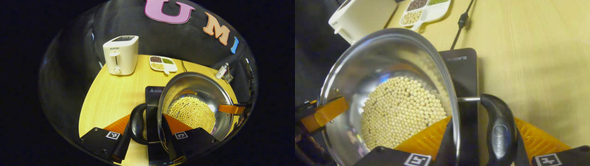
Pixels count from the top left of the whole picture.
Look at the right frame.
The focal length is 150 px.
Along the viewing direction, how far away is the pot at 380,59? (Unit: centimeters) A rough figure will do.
23
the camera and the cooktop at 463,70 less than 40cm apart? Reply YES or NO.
YES
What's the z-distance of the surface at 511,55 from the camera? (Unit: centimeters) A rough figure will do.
25
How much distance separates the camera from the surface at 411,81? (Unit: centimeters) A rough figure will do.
23
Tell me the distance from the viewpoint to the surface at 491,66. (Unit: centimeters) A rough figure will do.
25
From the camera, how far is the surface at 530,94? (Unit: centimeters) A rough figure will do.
21
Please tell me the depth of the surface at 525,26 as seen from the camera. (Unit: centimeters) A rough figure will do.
25
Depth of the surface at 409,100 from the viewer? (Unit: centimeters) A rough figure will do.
22
